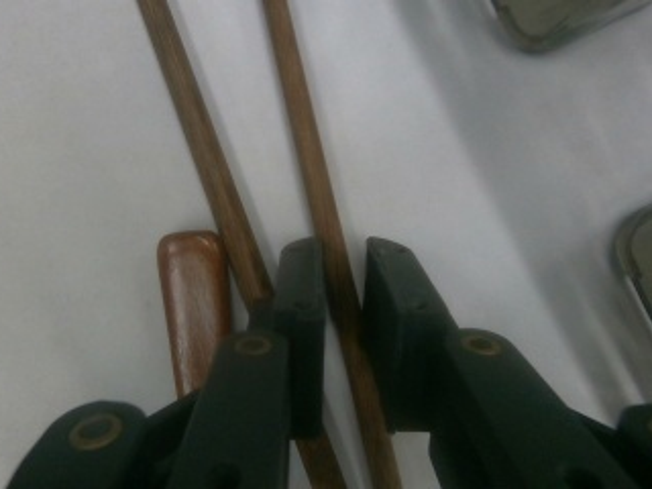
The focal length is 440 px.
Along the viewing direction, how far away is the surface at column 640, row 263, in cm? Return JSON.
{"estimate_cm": 11.0}
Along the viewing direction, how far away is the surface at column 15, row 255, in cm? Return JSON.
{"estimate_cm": 10.4}
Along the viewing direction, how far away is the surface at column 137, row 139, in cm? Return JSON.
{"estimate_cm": 10.6}
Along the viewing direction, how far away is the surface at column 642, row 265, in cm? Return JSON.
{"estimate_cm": 10.9}
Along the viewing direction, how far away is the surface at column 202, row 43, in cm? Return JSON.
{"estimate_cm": 10.7}
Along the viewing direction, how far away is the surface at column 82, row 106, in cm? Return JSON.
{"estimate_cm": 10.4}
